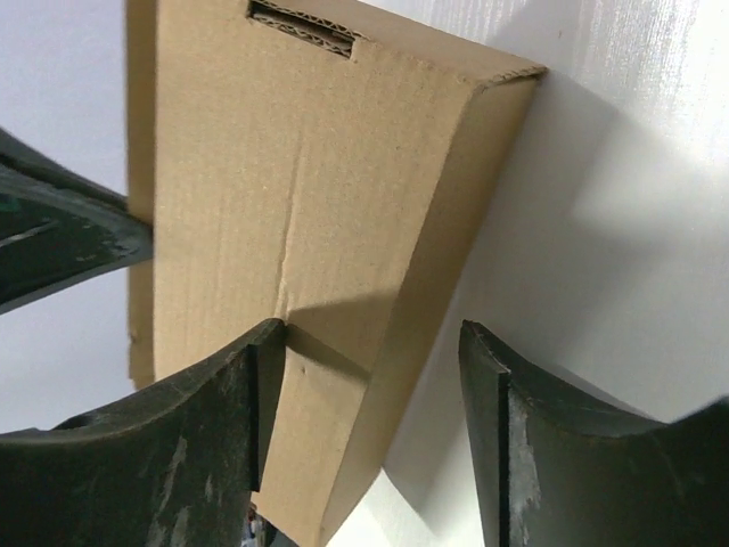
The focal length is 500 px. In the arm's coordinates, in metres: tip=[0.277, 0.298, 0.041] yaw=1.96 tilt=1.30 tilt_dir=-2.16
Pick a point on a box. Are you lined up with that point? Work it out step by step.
Box: pixel (342, 114)
Going straight down, the gripper lands at: (373, 333)
Offset right in the picture ≈ 0.033 m, after correcting for the viewing angle (in raw pixels, the point is left of the landing spot)
Offset up in the picture ≈ 0.051 m
Picture right, in the arm's axes = (cos(yaw), sin(yaw)) = (cos(1.96), sin(1.96)) = (-0.379, 0.925)
Picture up, in the arm's axes = (-sin(yaw), cos(yaw)) = (-0.925, -0.379)
Move = offset right × picture right + offset up × picture up = 0.033 × (-0.379, 0.925) + 0.051 × (-0.925, -0.379) = (-0.060, 0.011) m
Target = tip + move = (0.277, 0.298) + (-0.060, 0.011) = (0.217, 0.309) m
Distance to move = √((-0.060)² + 0.011²) = 0.061 m
Lined up (within 0.02 m)? 0.061 ≥ 0.02, so no
